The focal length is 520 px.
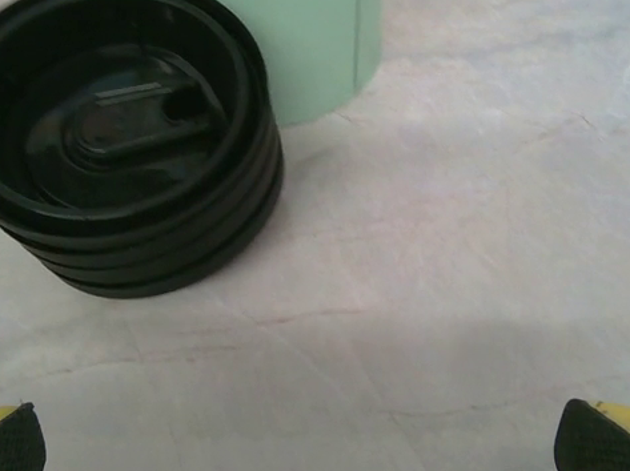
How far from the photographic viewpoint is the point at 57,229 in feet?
0.413

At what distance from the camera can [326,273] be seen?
0.174m

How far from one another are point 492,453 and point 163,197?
0.356ft

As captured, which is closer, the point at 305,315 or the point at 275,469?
the point at 275,469

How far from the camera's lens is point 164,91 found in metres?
0.162

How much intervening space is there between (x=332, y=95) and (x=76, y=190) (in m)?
0.109

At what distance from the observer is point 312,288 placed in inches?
6.72

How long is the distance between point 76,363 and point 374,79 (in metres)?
0.163

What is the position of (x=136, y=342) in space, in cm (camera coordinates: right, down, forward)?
(-5.6, 3.4, 16.2)

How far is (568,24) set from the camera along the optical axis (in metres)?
0.246

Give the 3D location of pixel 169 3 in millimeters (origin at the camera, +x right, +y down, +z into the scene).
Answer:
(-44, -71, 156)

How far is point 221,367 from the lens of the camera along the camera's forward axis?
0.512ft

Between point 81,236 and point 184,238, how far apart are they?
0.025 meters

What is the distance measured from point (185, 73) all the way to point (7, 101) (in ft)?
0.176

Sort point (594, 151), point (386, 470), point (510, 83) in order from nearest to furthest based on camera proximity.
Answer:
point (386, 470)
point (594, 151)
point (510, 83)

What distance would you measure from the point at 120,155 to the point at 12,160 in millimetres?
31

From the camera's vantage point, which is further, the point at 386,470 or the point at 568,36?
the point at 568,36

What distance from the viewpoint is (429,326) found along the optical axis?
0.161 metres

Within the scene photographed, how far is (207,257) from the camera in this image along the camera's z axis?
149 mm

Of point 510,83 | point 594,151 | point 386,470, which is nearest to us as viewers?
point 386,470

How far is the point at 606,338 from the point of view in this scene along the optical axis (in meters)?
0.157

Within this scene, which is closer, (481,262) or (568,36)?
(481,262)

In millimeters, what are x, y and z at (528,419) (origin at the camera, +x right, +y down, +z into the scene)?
(58, 50, 145)
